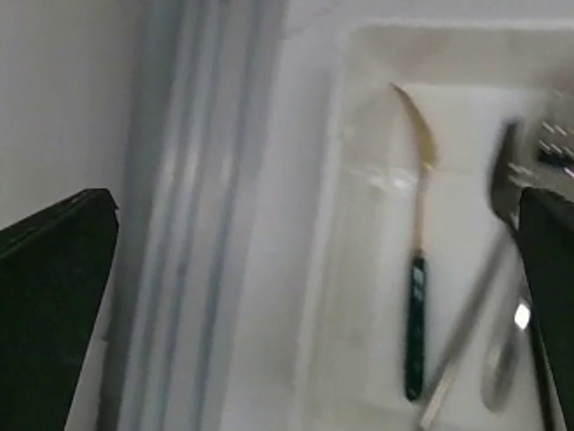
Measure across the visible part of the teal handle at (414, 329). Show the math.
Real span: about 8.5 cm
Endpoints: (413, 400), (416, 252)
Span in pixels = sqrt((416 - 413)^2 + (400 - 252)^2) = 148 px
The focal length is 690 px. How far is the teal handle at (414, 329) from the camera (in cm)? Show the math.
Distance from the camera = focal length * real span / span in pixels = 690 * 8.5 / 148 = 39.6 cm
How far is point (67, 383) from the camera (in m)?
0.12
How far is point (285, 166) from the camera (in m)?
0.47
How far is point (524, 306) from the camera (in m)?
0.39
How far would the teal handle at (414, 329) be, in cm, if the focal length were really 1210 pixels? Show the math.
Distance from the camera = focal length * real span / span in pixels = 1210 * 8.5 / 148 = 69.5 cm
